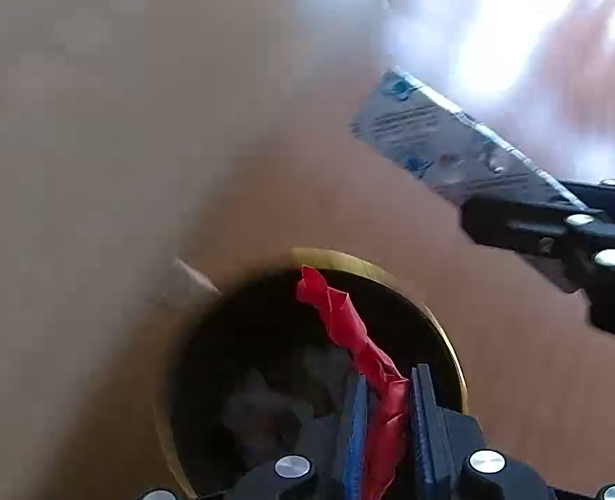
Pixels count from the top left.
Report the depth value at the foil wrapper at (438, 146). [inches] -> 5.9 inches
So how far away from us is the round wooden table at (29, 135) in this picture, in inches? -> 6.4 inches
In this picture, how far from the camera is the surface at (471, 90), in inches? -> 33.7 inches
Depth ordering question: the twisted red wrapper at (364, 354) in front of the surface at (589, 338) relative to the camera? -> Yes
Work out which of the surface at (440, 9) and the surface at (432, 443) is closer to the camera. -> The surface at (432, 443)
